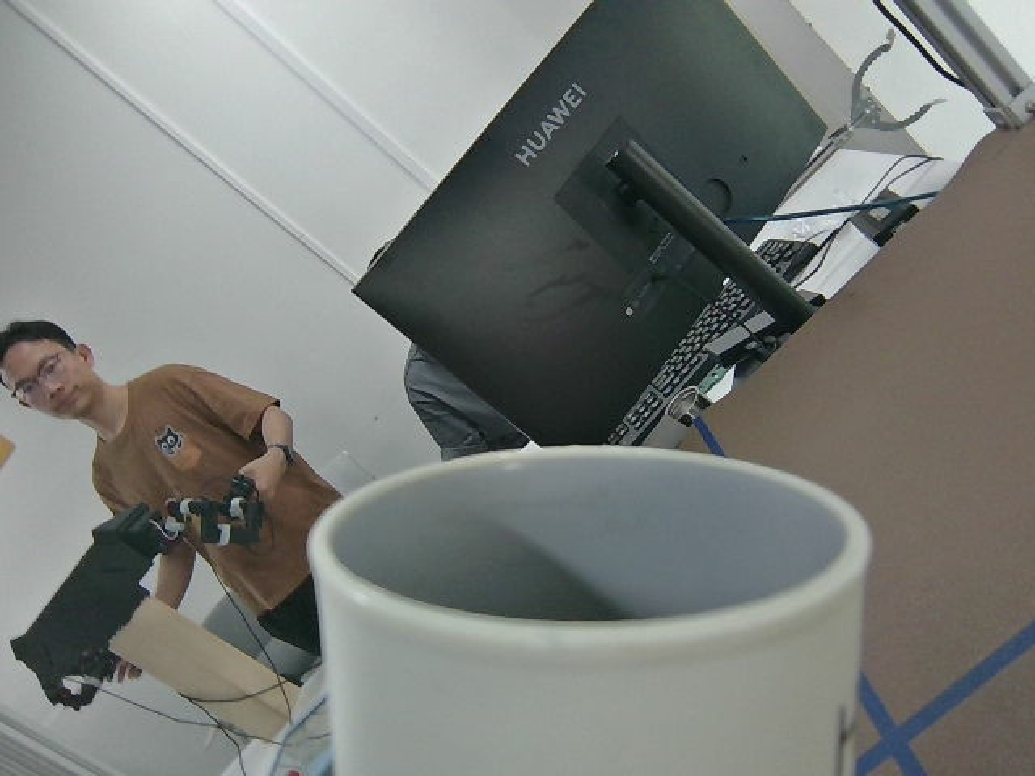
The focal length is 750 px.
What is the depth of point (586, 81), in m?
0.795
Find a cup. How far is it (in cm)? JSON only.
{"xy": [555, 610], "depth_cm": 15.7}
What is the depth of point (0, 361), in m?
1.967
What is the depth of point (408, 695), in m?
0.092
